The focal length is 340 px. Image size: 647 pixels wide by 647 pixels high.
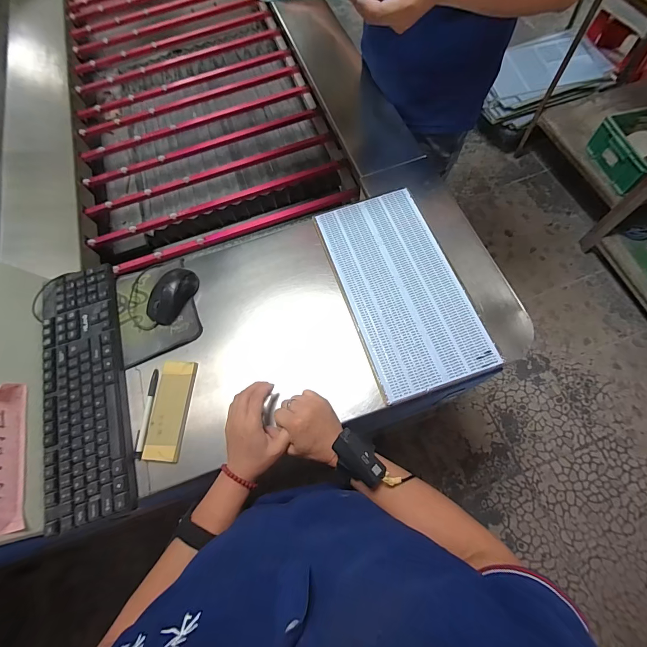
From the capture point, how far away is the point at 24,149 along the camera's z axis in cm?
88.3

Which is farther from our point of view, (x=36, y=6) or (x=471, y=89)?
(x=36, y=6)

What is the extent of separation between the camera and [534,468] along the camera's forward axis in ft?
4.253

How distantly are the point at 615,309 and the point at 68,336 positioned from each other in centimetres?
200.0

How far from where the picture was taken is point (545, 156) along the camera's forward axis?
205.0cm

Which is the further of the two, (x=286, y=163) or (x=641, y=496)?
(x=641, y=496)

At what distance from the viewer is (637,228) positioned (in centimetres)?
152.2

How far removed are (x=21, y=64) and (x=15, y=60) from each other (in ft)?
0.111

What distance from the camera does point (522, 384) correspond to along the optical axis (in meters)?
1.402

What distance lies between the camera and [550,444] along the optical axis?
1.316m

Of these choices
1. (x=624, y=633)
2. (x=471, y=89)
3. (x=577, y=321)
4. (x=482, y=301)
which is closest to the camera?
(x=482, y=301)

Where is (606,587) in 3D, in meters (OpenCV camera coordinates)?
(0.953, 0.888, 1.156)

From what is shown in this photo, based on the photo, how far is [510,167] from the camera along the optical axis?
187.9 centimetres

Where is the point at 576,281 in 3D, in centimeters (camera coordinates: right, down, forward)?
(114.5, -18.9, 155.4)

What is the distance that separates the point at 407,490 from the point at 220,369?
340 mm

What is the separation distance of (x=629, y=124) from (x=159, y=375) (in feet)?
6.608

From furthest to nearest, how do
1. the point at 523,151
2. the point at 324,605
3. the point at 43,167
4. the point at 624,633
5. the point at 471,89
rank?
the point at 523,151, the point at 624,633, the point at 43,167, the point at 471,89, the point at 324,605

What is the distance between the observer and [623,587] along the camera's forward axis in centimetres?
114.9

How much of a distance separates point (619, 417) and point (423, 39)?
1478mm

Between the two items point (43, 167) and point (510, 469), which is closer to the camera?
point (43, 167)

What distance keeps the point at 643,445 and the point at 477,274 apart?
4.233ft

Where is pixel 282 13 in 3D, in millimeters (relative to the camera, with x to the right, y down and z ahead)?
(-115, -871, 965)

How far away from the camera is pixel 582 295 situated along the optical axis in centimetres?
154.2
